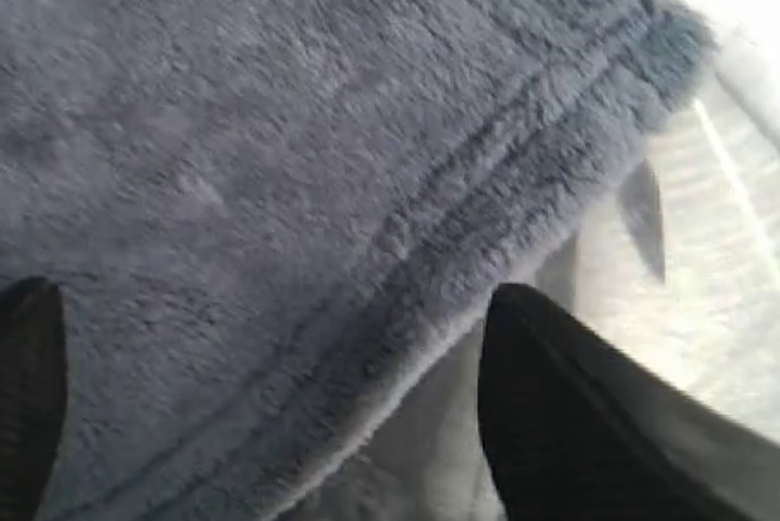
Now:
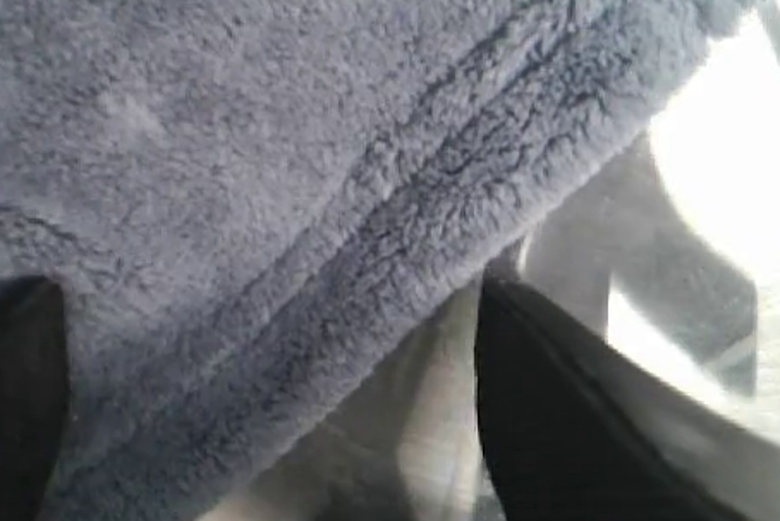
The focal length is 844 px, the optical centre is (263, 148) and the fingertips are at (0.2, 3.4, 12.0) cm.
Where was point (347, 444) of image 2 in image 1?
[374, 470]
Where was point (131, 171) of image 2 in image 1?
[200, 236]
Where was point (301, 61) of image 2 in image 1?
[333, 150]
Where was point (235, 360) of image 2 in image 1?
[297, 398]
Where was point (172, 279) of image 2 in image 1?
[237, 324]
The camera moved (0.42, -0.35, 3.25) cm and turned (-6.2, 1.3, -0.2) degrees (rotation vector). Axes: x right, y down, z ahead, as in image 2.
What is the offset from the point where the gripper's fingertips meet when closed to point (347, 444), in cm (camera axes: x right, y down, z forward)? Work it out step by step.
In image 1: (374, 470)
Lens distortion: small
Corrected for the turn = (374, 470) rotated by (6.2, -1.3, 0.2) degrees = (350, 369)
Shift in y = 369 - 444 = -75 px
Pixels from centre = 369 - 148 = 221 px
Depth = (focal length * move down - pixels from centre * move ahead) / shift = (844 * (-0.35) - 221 * 3.25) / (-75) = (-295.4 - 718.25) / (-75) = -1013.65 / (-75) = 13.5 cm
Right of the camera = (x - centre x) * depth / focal length = (347 - 263) * 13.5 / 844 = 1.3 cm
Down from the camera = (y - centre y) * depth / focal length = (444 - 148) * 13.5 / 844 = 4.7 cm
From the fingertips = (right, down, depth) - fingertips = (1.3, 4.7, 13.5) - (0.2, 3.4, 12.0) = (1.1, 1.3, 1.5) cm
Would closing now pinch that exact spot? maybe
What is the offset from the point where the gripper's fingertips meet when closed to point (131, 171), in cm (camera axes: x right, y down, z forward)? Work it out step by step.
In image 1: (200, 236)
Lens distortion: small
Corrected for the turn = (200, 236) rotated by (6.2, -1.3, 0.2) degrees = (181, 144)
Shift in x = 181 - 131 = 50 px
Pixels from centre = 181 - 263 = -82 px
Depth = (focal length * move right - pixels from centre * move ahead) / shift = (844 * 0.42 - (-82) * 3.25) / 50 = (354.48 - (-266.5)) / 50 = 620.98 / 50 = 12.4 cm
Right of the camera = (x - centre x) * depth / focal length = (131 - 263) * 12.4 / 844 = -1.9 cm
Down from the camera = (y - centre y) * depth / focal length = (171 - 148) * 12.4 / 844 = 0.3 cm
From the fingertips = (right, down, depth) - fingertips = (-1.9, 0.3, 12.4) - (0.2, 3.4, 12.0) = (-2.1, -3.1, 0.4) cm
Would closing now pinch that exact spot? no
